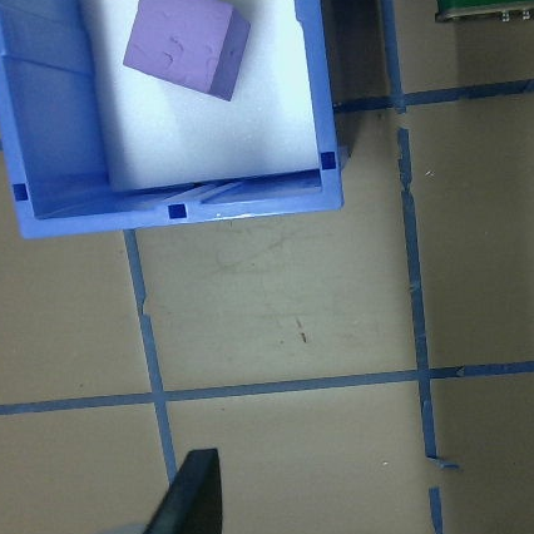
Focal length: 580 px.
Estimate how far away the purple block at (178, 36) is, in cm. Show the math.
Real size ≈ 7.6 cm
Edge pixels: (135, 23), (243, 56)
Size in pixels = √((243 − 135)² + (56 − 23)²) = 113 px
Distance from the camera = focal length × real size / size in pixels = 580 × 7.6 / 113 = 39.0 cm
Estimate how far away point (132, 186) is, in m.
0.454
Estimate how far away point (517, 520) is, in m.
0.537
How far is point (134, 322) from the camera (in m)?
0.517
